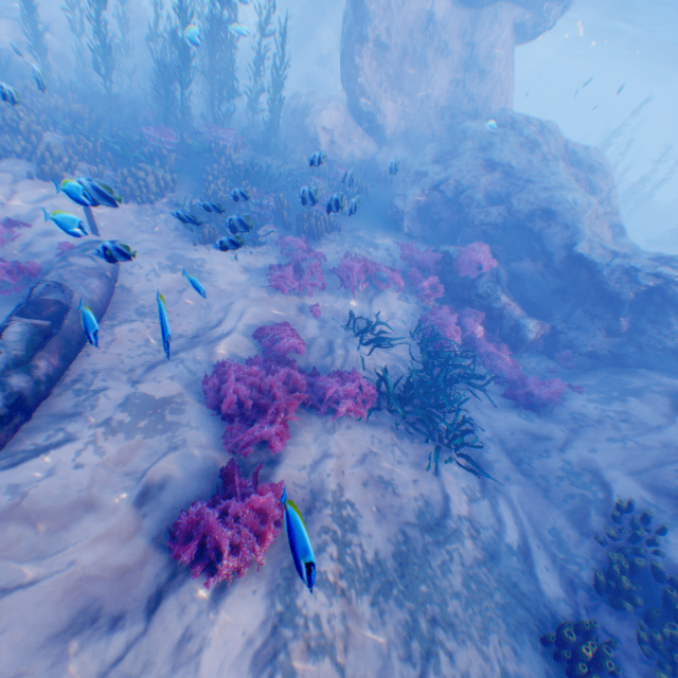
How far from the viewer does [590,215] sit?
11.3 meters

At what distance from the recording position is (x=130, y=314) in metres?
7.79

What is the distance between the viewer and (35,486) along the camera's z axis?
164 inches

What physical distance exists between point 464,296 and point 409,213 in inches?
181

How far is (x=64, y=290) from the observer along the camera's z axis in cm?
616

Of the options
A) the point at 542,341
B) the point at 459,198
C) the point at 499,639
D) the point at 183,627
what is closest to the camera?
the point at 183,627

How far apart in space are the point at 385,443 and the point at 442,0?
19.0 metres

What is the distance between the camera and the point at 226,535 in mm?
3967

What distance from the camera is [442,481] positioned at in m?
6.87

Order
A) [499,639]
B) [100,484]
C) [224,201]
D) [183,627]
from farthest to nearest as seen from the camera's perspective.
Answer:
[224,201] > [499,639] > [100,484] > [183,627]

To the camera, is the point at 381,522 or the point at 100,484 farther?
the point at 381,522

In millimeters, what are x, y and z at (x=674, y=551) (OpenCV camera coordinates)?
(5718, 3622, 5781)

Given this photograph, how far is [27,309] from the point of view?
6172mm

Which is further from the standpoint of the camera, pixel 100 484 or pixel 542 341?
pixel 542 341

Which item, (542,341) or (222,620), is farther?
(542,341)

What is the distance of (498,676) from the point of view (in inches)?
176

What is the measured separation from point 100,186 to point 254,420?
15.4 ft

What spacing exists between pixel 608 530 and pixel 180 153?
16111mm

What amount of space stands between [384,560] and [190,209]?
11762 millimetres

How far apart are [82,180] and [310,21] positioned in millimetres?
30965

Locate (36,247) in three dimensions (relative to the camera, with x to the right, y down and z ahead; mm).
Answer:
(-7409, -2245, 8305)

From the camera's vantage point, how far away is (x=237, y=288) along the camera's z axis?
31.2 ft

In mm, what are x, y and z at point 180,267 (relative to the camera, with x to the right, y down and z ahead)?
(-4413, -1992, 9445)
